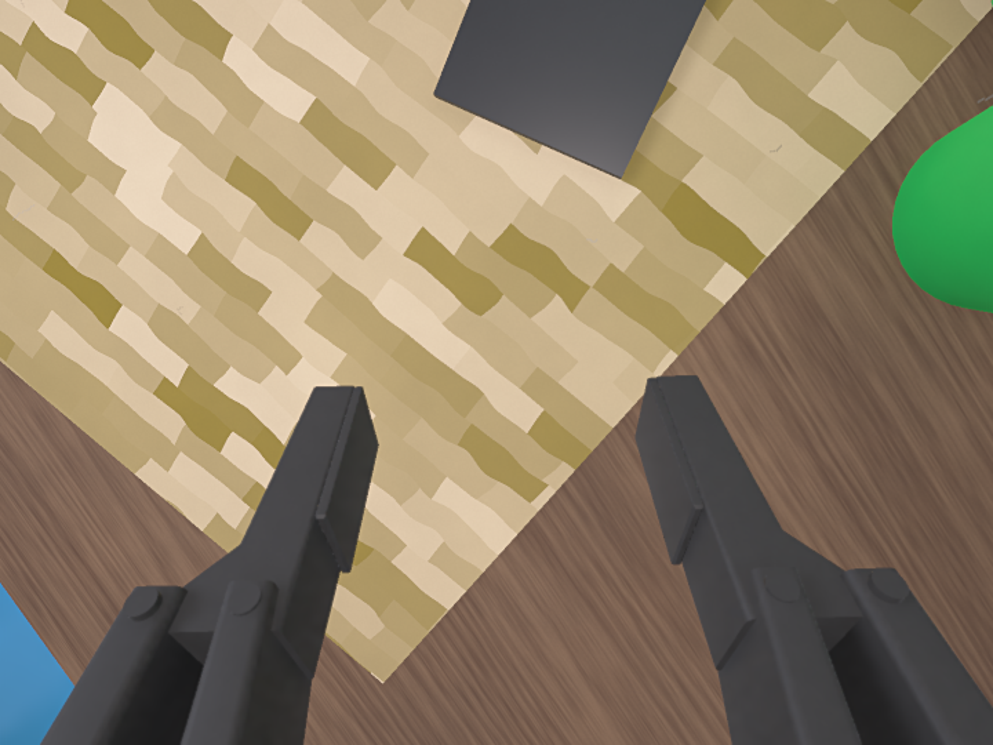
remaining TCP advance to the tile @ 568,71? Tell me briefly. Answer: About 11.0 cm.
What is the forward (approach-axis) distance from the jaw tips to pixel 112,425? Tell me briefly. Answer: Estimated 6.5 cm.
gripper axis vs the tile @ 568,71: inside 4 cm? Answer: no
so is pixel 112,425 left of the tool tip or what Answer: yes
